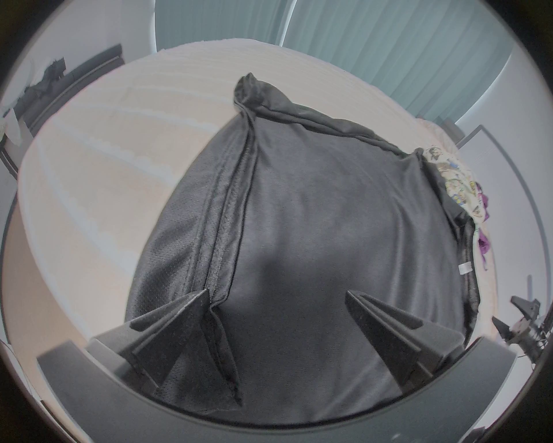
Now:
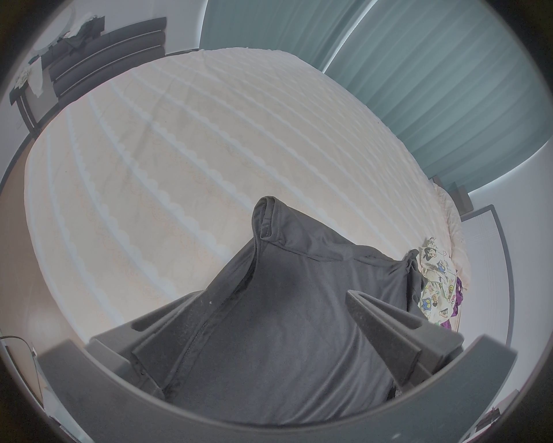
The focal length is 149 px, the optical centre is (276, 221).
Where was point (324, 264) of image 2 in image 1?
[324, 136]
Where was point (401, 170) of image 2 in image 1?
[378, 100]
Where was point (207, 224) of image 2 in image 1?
[189, 115]
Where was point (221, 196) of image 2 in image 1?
[201, 100]
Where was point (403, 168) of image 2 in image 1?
[381, 100]
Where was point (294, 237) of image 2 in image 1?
[278, 102]
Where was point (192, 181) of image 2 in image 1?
[173, 99]
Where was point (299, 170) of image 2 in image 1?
[272, 85]
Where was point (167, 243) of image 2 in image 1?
[148, 134]
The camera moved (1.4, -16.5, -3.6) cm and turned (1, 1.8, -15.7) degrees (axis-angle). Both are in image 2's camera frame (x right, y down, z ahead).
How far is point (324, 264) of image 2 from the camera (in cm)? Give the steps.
In image 1: (324, 136)
Lens distortion: too large to triangulate
Depth by eye ≈ 23.0 cm
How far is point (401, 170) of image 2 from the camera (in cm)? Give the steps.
In image 1: (378, 100)
Lens distortion: too large to triangulate
Depth by eye ≈ 53.3 cm
